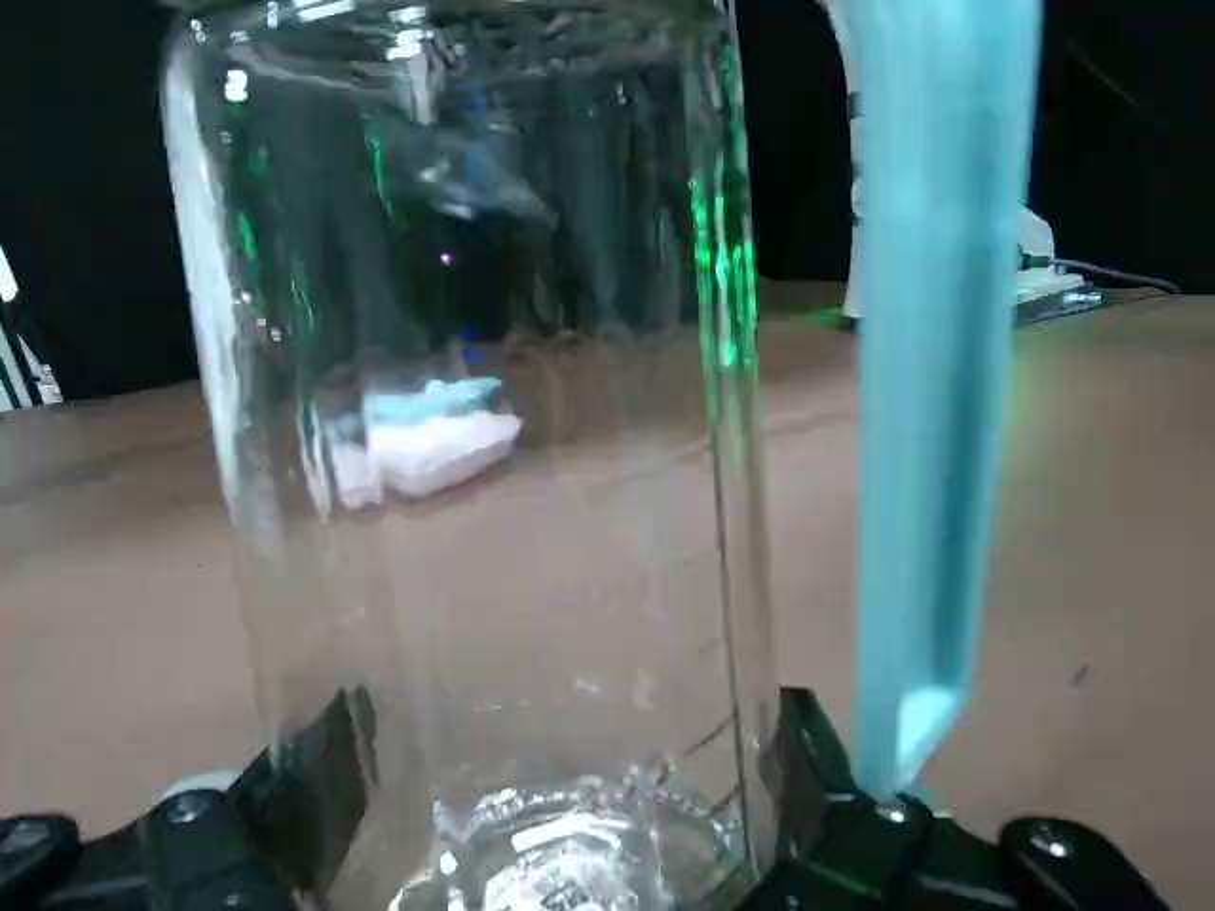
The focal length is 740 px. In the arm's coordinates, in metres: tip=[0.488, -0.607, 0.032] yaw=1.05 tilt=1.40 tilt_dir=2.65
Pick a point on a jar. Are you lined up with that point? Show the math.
Jar: at (466, 219)
Where the gripper would land if it went straight down: (598, 829)
Gap right in the image ≈ 0.006 m (measured in the arm's xy plane; from this camera angle, the point appears left of the landing spot)
Gap up in the image ≈ -0.030 m (measured in the arm's xy plane; from this camera angle, the point appears above the landing spot)
Image right, in the arm's axes = (cos(yaw), sin(yaw)) = (cos(1.05), sin(1.05)) = (0.498, 0.867)
Image up, in the arm's axes = (-sin(yaw), cos(yaw)) = (-0.867, 0.498)
Move = gap right · image right + gap up · image up = 0.006 · (0.498, 0.867) + (-0.030) · (-0.867, 0.498) = (0.029, -0.010) m
Target = tip + move = (0.488, -0.607) + (0.029, -0.010) = (0.517, -0.617) m
Distance to move = √(0.029² + (-0.010)²) = 0.031 m
Lined up (within 0.02 m)? 0.031 ≥ 0.02, so no
